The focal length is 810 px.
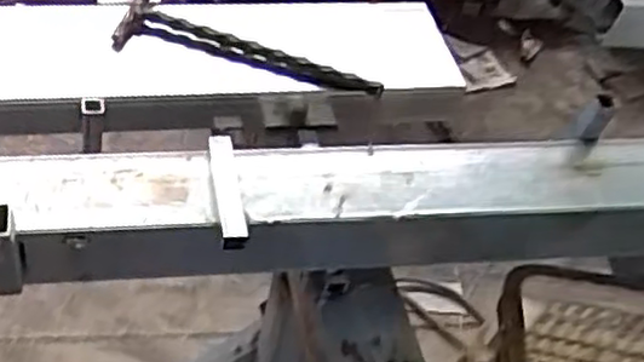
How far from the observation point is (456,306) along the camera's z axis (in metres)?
1.488

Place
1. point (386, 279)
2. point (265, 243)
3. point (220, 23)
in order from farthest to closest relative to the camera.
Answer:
point (220, 23)
point (386, 279)
point (265, 243)

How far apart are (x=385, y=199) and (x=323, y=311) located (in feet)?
0.402

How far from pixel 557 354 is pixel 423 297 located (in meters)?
0.588

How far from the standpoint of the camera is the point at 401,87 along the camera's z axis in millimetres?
844

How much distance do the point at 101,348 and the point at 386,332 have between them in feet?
2.494

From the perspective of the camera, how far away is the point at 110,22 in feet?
2.708

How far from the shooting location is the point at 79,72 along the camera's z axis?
0.834 m

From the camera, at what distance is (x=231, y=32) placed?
836 mm

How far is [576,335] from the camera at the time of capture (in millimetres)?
882

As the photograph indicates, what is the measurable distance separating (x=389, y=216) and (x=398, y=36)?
0.827ft

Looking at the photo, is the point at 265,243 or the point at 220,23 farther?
the point at 220,23

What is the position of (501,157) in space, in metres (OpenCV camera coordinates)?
(0.154, -0.021, 0.745)

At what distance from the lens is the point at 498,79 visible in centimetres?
184.8

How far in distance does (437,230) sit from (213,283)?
2.772ft

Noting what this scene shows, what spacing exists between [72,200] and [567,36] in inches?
58.94

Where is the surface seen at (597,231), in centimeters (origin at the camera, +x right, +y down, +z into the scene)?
(23.9, 4.4, 76.7)

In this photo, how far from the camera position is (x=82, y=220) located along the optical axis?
635 mm

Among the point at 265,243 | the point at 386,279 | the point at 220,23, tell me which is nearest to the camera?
the point at 265,243

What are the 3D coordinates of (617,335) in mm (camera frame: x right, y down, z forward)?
(291, 154, 877)

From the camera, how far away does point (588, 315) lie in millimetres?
853

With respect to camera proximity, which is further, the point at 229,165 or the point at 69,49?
the point at 69,49

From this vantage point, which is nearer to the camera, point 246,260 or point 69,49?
point 246,260
